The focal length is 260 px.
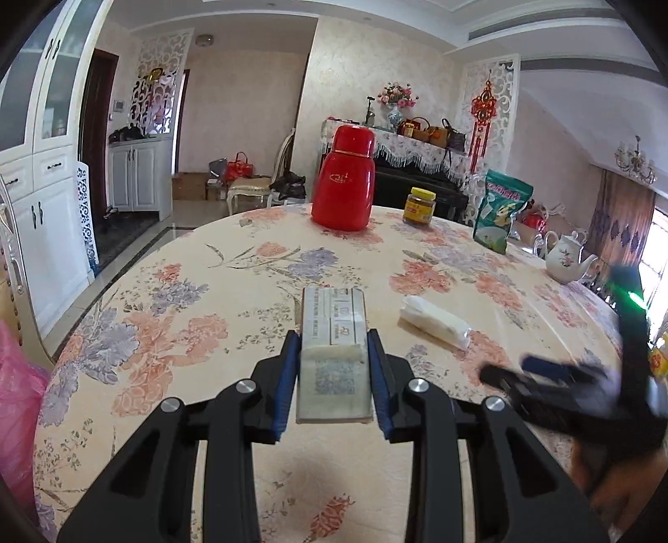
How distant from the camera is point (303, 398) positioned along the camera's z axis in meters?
0.098

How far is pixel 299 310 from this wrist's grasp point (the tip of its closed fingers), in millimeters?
160

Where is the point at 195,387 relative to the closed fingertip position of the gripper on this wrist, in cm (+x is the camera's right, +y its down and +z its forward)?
(-10.8, 5.3, 3.8)

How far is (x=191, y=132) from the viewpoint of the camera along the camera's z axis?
304.1cm

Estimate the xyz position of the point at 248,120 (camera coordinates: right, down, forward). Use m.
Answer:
(-1.244, -2.270, 3.141)

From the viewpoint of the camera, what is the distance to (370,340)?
0.112 metres

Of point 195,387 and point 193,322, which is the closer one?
point 195,387

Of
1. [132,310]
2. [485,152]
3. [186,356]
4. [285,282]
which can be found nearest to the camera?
[186,356]

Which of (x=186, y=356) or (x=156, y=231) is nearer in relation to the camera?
(x=186, y=356)

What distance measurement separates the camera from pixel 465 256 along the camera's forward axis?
1.894 feet

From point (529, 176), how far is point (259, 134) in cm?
412.1

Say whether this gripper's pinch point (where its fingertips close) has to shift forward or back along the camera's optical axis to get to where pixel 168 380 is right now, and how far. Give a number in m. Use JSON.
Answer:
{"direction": "forward", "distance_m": 0.034}

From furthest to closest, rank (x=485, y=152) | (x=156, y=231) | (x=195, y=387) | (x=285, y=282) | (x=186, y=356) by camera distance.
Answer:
(x=156, y=231)
(x=485, y=152)
(x=285, y=282)
(x=186, y=356)
(x=195, y=387)

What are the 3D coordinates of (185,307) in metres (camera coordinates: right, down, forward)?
(-0.161, 0.035, 0.249)

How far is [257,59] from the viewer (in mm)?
2667

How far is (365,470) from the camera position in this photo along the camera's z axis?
0.445ft

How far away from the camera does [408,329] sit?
287 millimetres

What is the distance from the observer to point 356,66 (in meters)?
2.001

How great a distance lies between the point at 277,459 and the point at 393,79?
3042mm

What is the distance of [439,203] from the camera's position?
7.940 ft

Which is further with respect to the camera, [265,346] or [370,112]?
[370,112]

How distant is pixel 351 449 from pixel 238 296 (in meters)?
0.208

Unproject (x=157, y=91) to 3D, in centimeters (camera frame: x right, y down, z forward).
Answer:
(-209.1, -218.3, 191.5)

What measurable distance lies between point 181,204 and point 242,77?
2.099 m

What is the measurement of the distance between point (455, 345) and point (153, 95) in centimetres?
359.1

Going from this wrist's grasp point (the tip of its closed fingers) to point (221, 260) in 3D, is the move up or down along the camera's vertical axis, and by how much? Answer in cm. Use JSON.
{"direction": "up", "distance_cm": 5.6}

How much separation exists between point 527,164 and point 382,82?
8.216 ft
